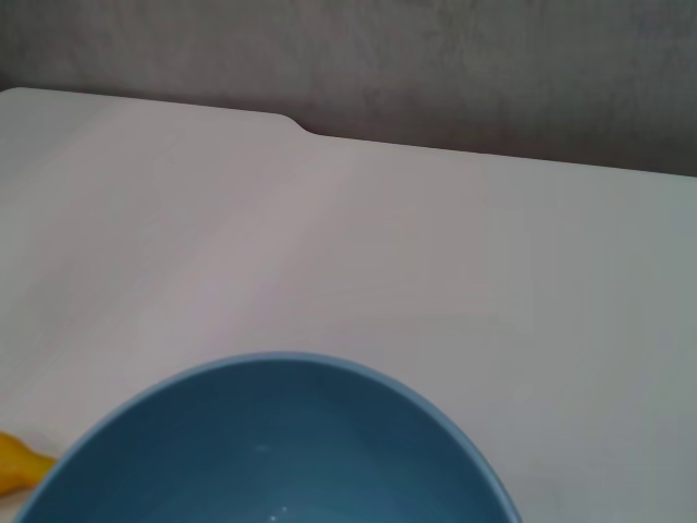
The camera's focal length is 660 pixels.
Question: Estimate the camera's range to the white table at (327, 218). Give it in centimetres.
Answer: Maybe 49.8 cm.

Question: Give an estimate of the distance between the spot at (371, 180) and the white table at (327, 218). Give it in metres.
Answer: 0.055 m

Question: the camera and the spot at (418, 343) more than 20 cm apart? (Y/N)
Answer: Y

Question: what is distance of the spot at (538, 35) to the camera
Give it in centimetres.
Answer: 46.3 cm from the camera.

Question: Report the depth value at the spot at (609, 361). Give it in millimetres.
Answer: It's roughly 353 mm from the lens.

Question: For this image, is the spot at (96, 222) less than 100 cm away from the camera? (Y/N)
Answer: Y

